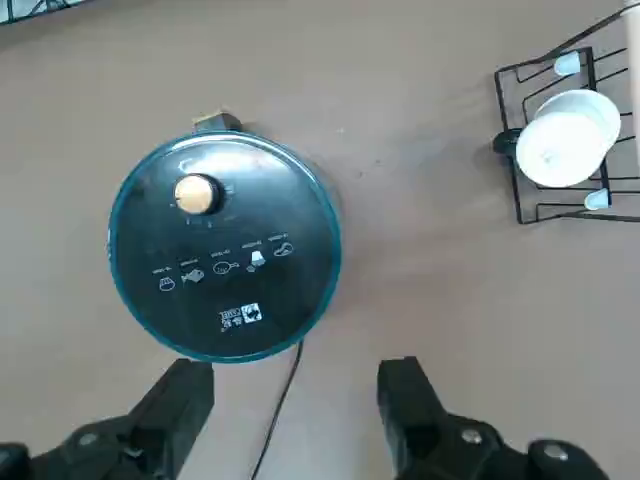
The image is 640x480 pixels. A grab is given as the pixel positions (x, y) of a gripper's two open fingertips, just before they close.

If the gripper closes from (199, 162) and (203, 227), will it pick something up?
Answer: Yes

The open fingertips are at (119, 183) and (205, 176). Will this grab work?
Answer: No

